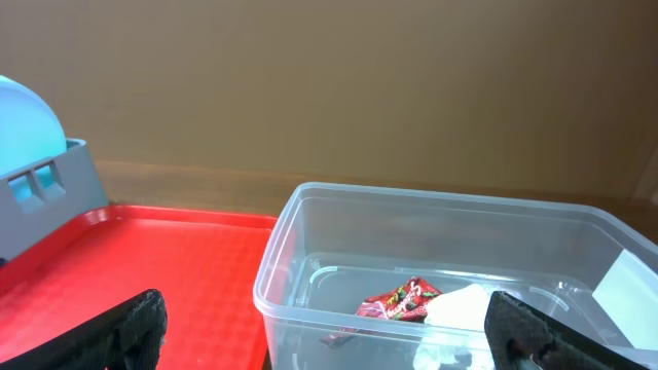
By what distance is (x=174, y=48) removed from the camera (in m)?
0.569

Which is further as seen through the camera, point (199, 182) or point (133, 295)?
point (199, 182)

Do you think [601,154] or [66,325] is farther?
[601,154]

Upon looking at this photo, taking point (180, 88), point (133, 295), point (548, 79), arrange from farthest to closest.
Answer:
point (180, 88) > point (548, 79) > point (133, 295)

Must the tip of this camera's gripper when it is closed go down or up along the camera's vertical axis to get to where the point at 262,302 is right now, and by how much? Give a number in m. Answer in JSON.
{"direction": "down", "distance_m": 0.038}

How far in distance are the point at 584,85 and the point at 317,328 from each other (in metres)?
0.584

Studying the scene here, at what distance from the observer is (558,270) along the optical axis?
358 millimetres

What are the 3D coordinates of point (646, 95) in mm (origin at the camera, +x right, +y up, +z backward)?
(506, 140, -523)

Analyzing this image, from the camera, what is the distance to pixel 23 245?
370 millimetres

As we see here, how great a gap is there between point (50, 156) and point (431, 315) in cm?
46.9

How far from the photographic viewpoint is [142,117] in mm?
624

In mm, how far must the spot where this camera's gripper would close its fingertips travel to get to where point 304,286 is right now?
269

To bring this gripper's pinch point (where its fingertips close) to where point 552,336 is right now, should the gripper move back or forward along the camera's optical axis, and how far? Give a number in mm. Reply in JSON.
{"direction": "back", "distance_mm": 26}

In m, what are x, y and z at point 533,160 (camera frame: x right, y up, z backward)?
(0.365, 0.040, -0.583)

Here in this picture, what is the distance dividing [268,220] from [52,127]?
0.991ft

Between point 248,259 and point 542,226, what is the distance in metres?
0.324

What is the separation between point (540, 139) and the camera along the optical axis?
0.568 m

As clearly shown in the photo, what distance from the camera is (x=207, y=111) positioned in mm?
607

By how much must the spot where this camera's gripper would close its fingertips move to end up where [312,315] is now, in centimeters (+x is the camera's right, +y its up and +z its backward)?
(-0.8, -4.4, -10.4)

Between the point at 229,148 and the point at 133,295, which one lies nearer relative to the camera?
the point at 133,295

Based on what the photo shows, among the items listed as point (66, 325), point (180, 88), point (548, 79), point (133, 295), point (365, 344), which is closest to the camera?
point (365, 344)

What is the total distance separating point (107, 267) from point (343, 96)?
42.0 centimetres

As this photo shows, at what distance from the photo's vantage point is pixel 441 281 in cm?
36.6

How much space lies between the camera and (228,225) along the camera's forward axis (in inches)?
17.95

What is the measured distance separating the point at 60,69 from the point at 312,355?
0.693 metres

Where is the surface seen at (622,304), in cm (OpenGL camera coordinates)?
(26.3, -10.7, -29.3)

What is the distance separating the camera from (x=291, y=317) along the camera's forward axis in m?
0.199
